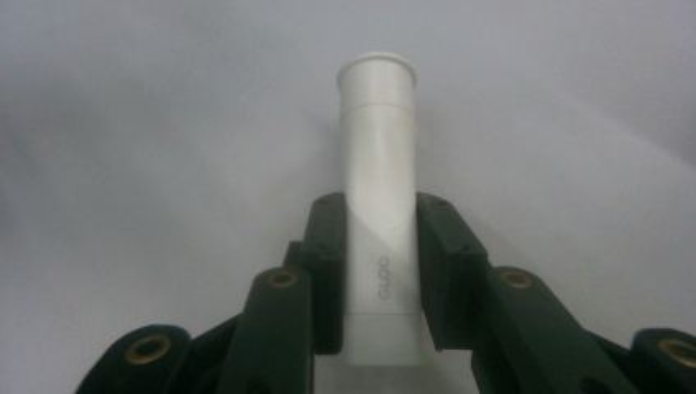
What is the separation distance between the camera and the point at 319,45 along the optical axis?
162mm

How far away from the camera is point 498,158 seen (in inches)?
5.19

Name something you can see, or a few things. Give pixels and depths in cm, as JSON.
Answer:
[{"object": "white glue stick", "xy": [380, 222], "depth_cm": 8.0}]

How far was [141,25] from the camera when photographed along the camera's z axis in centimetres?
17.6

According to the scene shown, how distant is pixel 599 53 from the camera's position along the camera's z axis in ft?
0.489

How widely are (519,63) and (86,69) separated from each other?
195 mm

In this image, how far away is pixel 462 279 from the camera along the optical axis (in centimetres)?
6.9

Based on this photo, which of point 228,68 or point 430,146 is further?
point 228,68

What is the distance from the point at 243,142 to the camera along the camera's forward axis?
143mm

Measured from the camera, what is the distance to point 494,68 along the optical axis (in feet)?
0.491

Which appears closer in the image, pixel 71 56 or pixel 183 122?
pixel 183 122

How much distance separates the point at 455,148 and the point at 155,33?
0.153 metres

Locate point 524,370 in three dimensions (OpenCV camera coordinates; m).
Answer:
(0.025, 0.024, 0.050)

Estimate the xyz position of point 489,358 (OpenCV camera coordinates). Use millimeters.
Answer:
(26, 30, 65)

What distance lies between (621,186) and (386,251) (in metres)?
0.099

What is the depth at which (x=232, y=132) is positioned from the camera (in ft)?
0.478

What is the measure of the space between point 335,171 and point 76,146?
0.110 meters
